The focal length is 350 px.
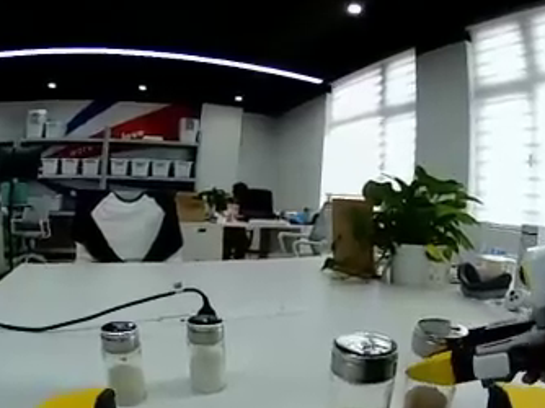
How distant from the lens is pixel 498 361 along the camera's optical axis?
0.198m

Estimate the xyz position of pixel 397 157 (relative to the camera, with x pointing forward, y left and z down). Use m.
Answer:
(3.305, -1.256, -0.493)

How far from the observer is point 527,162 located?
76.97 inches

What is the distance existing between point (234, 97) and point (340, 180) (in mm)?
2476

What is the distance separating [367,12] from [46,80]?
14.801ft

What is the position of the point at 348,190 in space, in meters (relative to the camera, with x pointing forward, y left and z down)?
(4.062, -0.910, -0.175)

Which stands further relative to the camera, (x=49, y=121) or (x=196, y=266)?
(x=49, y=121)

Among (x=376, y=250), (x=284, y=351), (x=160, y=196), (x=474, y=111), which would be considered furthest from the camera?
(x=474, y=111)

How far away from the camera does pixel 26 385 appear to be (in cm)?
29.8

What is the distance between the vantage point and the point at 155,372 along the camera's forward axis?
0.395 meters

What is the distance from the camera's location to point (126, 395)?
12.18 inches

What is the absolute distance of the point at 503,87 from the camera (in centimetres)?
214.0

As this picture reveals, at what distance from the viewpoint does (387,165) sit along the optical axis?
344.4 cm

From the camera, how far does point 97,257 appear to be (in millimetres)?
1172

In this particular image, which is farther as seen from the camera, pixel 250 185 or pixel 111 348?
pixel 250 185

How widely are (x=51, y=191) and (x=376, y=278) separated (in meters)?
5.003

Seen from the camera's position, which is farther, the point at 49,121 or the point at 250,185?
the point at 250,185

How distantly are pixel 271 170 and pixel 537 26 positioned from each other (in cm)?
460.2

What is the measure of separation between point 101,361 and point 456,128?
114.94 inches

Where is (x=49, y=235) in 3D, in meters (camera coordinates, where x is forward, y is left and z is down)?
(4.060, 3.140, 0.351)

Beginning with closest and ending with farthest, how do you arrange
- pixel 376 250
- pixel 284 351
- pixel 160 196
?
pixel 284 351 → pixel 376 250 → pixel 160 196

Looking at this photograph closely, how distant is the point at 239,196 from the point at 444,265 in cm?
316.0

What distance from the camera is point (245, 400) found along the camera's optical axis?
34.6 centimetres
